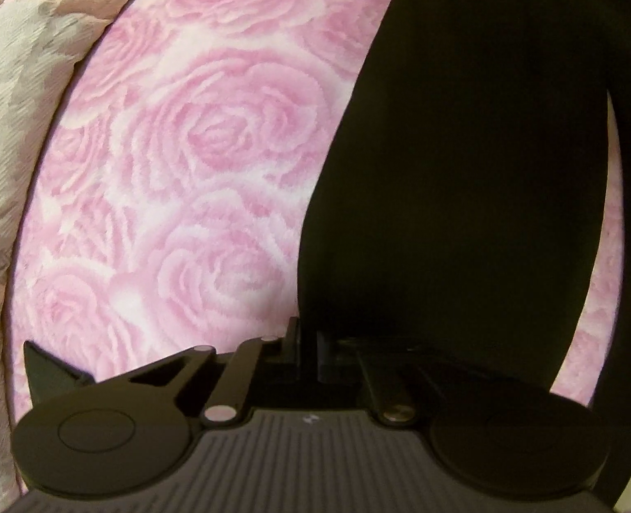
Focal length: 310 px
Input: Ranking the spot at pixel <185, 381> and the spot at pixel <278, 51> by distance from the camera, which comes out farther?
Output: The spot at pixel <278, 51>.
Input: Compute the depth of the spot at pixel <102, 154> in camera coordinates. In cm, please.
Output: 18.3cm.
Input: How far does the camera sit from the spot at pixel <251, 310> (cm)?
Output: 17.1cm.
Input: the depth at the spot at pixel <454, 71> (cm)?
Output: 14.6cm.
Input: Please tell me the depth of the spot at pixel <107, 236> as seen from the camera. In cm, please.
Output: 18.1cm.
